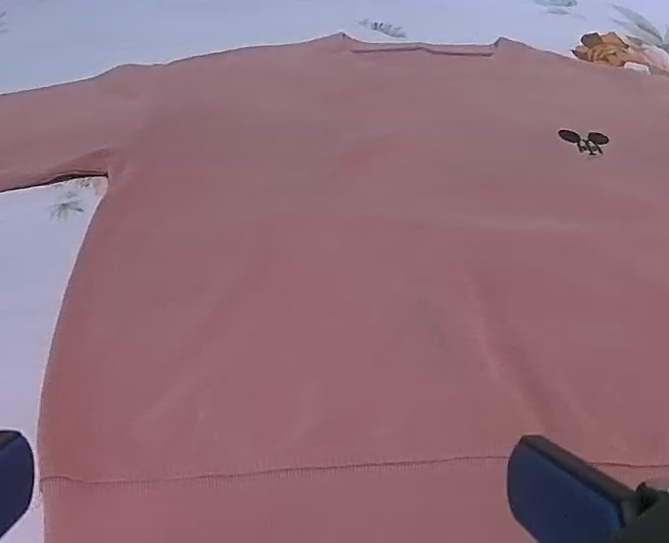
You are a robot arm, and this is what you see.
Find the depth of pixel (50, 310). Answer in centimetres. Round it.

44 cm

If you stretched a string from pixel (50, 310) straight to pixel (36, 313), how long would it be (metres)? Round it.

0.01 m

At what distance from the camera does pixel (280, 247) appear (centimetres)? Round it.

49 cm

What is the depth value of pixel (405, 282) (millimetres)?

461 mm

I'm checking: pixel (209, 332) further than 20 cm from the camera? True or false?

true

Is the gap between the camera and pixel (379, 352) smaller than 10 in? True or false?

false

